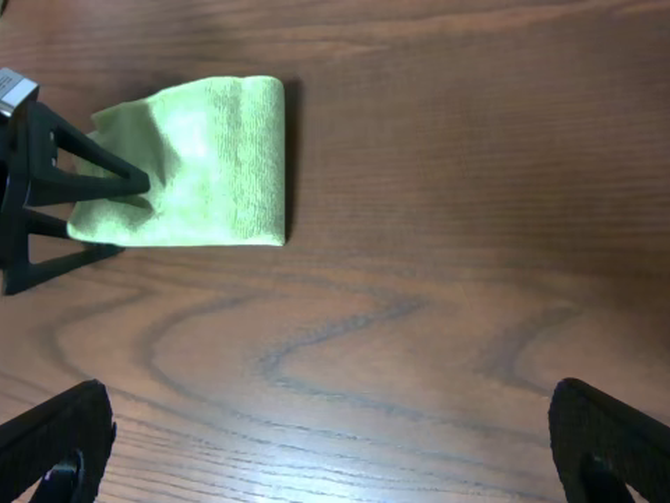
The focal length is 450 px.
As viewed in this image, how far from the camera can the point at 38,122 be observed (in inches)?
9.69

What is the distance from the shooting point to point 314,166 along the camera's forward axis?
310mm

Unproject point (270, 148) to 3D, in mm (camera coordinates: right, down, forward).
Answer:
(-43, -68, 299)

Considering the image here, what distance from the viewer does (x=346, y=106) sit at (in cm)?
31.4

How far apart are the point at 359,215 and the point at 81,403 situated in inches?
8.75

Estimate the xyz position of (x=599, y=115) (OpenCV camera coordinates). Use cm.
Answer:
(15.2, -7.8, 26.2)

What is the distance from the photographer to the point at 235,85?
29.9cm

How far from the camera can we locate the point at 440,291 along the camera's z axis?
265 mm

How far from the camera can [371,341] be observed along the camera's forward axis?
0.883ft

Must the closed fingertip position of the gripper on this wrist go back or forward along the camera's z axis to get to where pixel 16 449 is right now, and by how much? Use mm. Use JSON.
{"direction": "back", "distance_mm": 27}

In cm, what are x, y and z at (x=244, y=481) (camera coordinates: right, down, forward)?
(-5.4, 13.9, 27.1)

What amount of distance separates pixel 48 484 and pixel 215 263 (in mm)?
237

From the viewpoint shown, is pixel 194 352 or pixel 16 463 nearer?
pixel 16 463

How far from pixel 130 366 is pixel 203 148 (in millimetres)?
161

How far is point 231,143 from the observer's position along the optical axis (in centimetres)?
29.4

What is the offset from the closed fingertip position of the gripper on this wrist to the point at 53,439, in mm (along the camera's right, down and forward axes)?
(-46, -2, -18)

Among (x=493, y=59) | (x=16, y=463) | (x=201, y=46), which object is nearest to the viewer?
(x=16, y=463)

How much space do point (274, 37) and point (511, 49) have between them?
175 mm

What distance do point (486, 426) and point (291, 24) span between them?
0.311 metres

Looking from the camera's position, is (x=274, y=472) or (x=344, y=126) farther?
(x=344, y=126)

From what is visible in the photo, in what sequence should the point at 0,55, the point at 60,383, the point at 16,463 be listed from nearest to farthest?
1. the point at 16,463
2. the point at 60,383
3. the point at 0,55

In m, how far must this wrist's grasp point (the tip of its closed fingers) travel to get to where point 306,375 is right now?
0.186

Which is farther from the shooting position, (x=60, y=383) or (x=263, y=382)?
(x=60, y=383)

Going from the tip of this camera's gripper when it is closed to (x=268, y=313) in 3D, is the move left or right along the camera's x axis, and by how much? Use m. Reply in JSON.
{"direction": "left", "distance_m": 0.040}

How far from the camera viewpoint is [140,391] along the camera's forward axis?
1.009 ft

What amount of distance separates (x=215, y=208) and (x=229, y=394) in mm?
120

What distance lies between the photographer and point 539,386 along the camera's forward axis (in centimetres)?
23.7
